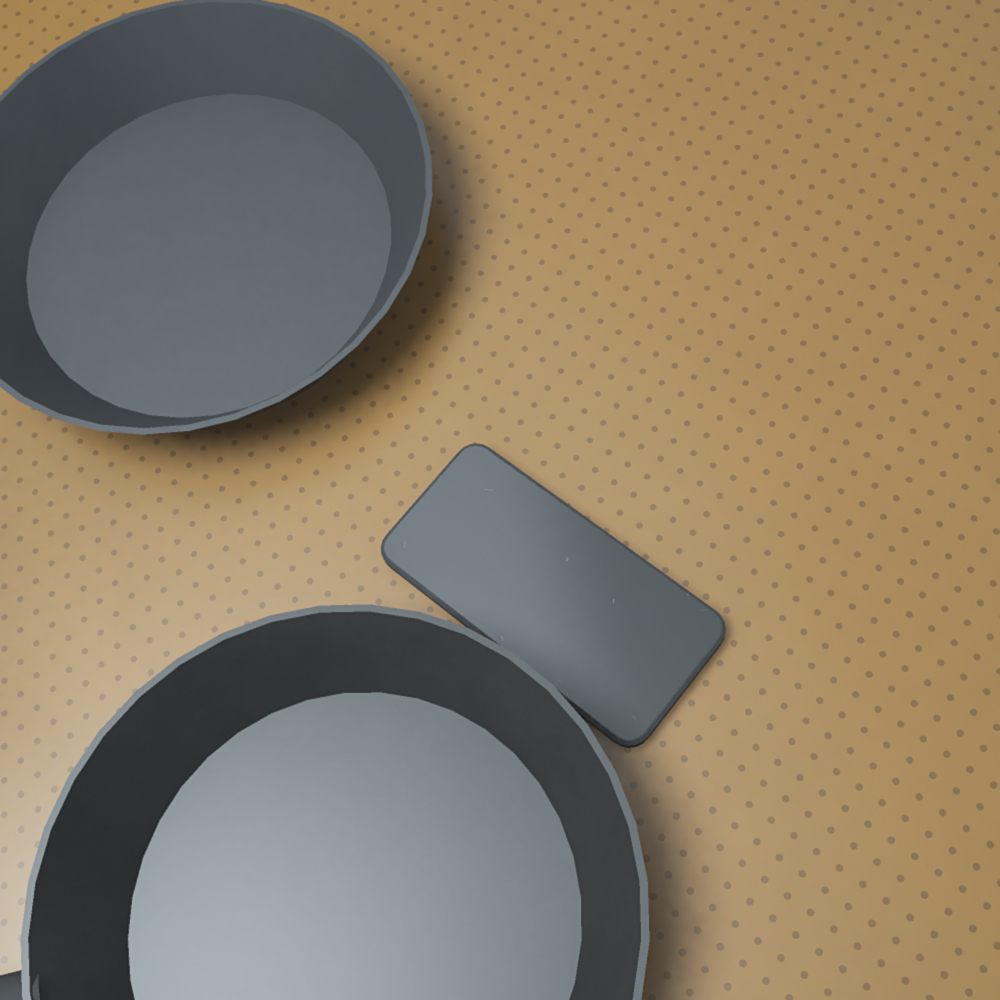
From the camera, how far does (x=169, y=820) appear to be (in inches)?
22.28

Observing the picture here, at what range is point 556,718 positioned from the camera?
0.529 metres

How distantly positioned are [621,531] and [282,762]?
17.7 centimetres

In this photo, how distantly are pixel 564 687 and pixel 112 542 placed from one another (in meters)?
0.221

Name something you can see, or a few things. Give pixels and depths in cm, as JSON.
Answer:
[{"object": "phone", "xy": [555, 593], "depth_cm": 57.9}]

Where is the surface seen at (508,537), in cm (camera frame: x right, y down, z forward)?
(0.4, 1.6, 59.1)

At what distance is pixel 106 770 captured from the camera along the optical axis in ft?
1.784

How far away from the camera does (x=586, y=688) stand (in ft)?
1.847

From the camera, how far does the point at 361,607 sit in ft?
1.797

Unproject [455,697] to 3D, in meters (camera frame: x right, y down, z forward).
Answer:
(-0.019, 0.083, 0.564)

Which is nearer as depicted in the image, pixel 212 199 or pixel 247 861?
pixel 247 861

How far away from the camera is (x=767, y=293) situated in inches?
24.81

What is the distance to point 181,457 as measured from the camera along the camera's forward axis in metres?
0.632

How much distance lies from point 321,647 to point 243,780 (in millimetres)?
67

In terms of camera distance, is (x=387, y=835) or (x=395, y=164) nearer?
(x=387, y=835)

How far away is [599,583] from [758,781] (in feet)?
0.345

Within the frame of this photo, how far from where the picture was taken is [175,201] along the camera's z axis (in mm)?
681

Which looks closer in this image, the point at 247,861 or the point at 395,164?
the point at 247,861
